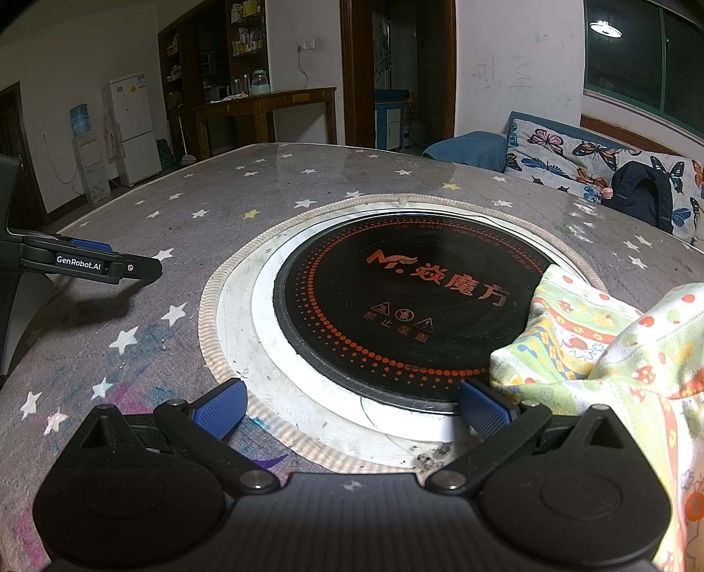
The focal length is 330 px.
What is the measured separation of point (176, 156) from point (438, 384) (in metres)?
4.41

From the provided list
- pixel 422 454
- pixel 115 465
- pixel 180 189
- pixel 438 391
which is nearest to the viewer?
pixel 115 465

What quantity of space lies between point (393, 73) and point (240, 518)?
4.29 m

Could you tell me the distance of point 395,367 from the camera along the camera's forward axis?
17.5 cm

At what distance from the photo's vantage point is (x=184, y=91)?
9.575 feet

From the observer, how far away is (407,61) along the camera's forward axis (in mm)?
3097

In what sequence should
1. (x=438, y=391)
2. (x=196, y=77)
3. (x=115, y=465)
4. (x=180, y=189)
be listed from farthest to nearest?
(x=196, y=77)
(x=180, y=189)
(x=438, y=391)
(x=115, y=465)

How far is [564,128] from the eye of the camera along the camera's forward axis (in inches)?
48.86

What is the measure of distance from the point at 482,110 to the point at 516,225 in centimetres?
175.7

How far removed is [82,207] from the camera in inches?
109.40

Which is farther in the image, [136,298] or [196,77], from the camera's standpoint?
[196,77]

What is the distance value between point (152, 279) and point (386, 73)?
3960mm

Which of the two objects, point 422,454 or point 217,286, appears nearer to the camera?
point 422,454

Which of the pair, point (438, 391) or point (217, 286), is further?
point (217, 286)

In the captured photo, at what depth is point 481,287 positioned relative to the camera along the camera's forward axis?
0.23 metres

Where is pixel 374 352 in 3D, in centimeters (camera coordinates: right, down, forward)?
(1.1, 2.7, 18.5)

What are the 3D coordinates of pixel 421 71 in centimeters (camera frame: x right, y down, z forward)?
(81.0, -281.4, 312.0)

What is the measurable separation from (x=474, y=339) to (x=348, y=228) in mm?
171

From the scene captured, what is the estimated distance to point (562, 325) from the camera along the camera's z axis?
183 mm

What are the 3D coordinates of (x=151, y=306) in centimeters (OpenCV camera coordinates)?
(-15.5, 0.0, 21.4)

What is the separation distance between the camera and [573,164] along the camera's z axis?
1216 millimetres

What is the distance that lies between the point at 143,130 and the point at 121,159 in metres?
0.43

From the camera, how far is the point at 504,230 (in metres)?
0.31
